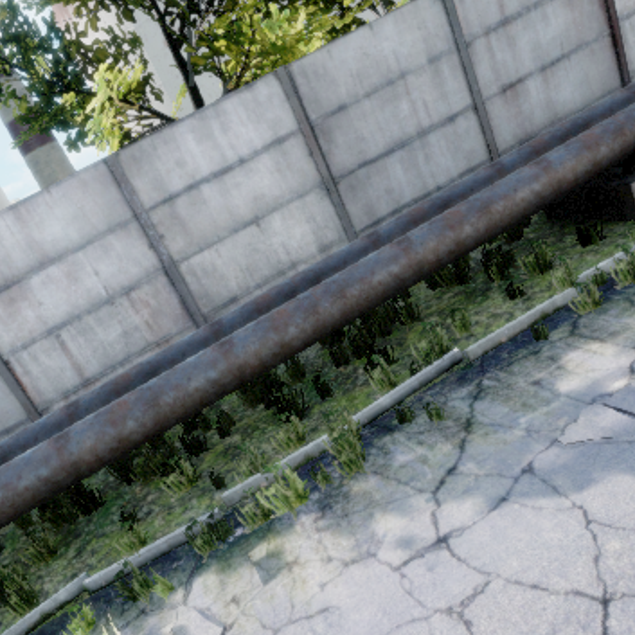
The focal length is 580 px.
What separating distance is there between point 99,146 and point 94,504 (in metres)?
6.21

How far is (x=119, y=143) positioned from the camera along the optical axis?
1073cm

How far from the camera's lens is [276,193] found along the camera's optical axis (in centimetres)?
916

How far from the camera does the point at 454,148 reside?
10.1 m

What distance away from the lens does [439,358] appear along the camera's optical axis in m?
6.43

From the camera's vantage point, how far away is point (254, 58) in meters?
11.0

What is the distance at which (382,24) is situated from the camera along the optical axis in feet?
30.1

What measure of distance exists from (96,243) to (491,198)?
17.8 ft

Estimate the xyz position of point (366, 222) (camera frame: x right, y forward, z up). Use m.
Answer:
(0.74, 9.77, 1.57)

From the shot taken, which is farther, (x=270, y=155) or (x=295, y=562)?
(x=270, y=155)

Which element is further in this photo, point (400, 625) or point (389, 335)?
point (389, 335)

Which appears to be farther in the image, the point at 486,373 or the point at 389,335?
the point at 389,335

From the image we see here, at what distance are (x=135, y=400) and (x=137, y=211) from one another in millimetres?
3508

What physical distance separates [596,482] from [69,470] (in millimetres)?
4769

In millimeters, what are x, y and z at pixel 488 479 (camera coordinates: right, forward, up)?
(1316, 4709, -1285)

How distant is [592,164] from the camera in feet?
24.5

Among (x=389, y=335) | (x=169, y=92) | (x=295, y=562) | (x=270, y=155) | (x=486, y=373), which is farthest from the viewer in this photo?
(x=169, y=92)

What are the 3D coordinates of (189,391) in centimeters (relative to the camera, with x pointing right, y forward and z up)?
(-140, 606, -80)

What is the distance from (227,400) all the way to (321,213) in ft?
11.3

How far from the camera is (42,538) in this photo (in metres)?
6.12

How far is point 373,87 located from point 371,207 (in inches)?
72.8

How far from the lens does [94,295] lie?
27.4 feet

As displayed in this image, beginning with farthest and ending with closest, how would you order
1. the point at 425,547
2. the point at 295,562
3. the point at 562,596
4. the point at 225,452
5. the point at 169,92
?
the point at 169,92 > the point at 225,452 > the point at 295,562 > the point at 425,547 > the point at 562,596
